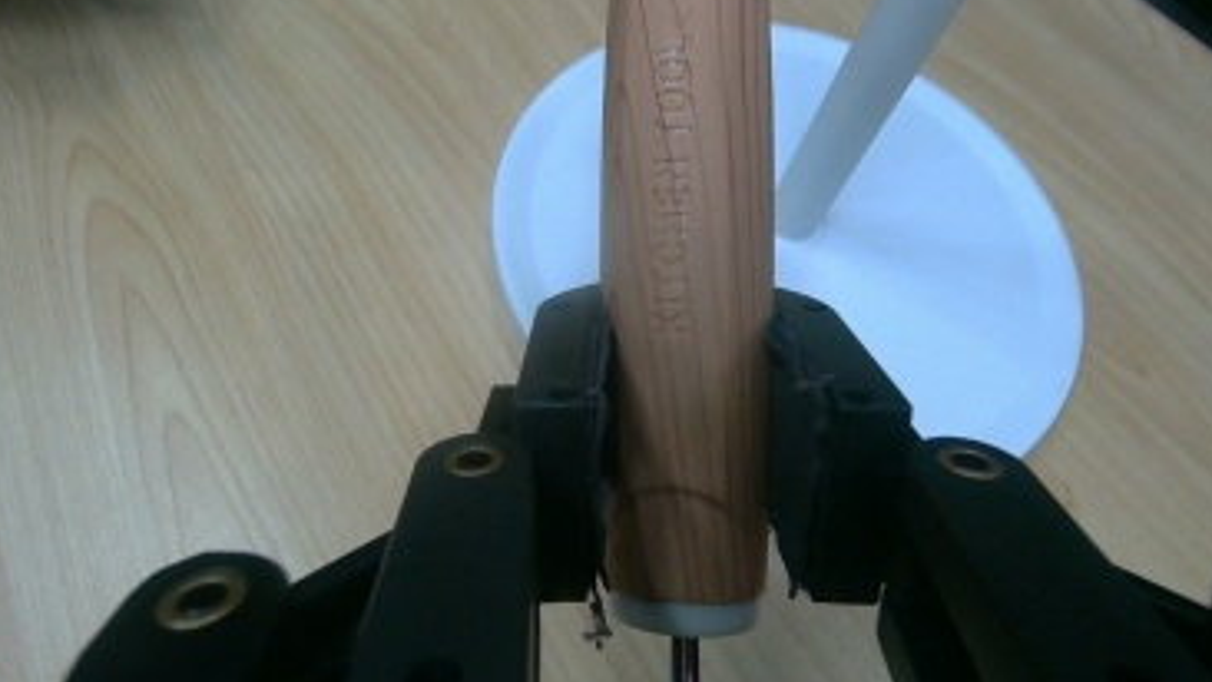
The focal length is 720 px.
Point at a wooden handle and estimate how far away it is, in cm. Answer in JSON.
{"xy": [690, 220], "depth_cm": 9.3}
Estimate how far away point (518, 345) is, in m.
0.23
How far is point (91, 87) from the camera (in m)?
0.27
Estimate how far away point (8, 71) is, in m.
0.27
